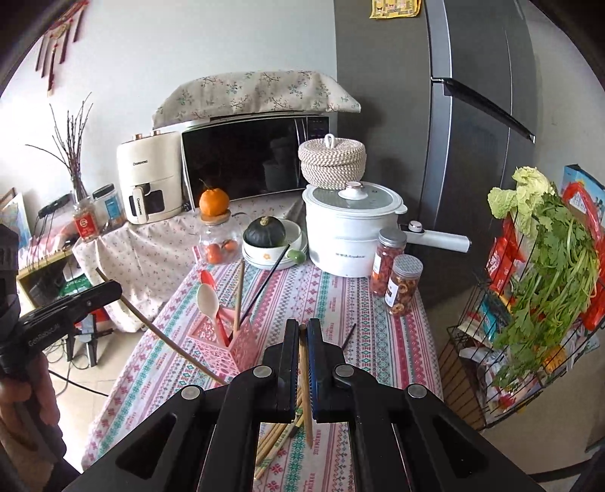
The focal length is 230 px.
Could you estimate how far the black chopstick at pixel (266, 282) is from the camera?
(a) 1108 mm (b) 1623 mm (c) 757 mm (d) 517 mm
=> d
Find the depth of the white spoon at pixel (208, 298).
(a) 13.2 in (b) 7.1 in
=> a
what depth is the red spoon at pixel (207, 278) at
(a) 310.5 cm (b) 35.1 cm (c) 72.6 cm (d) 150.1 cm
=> b
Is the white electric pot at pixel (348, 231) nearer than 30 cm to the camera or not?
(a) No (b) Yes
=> a
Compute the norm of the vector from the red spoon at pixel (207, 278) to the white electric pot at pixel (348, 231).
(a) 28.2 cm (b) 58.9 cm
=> a
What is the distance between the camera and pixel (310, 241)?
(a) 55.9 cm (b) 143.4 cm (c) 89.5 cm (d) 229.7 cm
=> a
